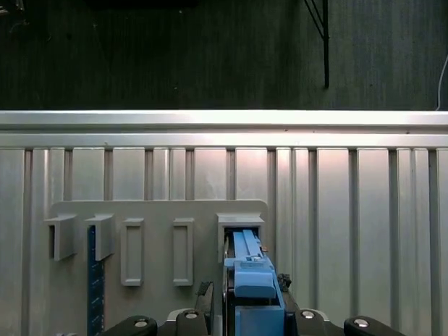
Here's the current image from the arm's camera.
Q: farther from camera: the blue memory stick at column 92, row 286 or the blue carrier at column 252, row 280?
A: I think the blue memory stick.
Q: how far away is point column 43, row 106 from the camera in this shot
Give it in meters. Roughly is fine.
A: It's roughly 1.11 m from the lens.
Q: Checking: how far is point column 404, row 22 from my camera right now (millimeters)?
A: It's roughly 1136 mm from the lens.
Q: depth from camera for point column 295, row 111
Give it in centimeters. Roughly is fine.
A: The camera is 28 cm from point column 295, row 111.
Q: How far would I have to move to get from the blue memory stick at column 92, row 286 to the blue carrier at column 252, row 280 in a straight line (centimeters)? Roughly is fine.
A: Around 19 cm.
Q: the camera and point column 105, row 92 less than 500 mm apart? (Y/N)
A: N
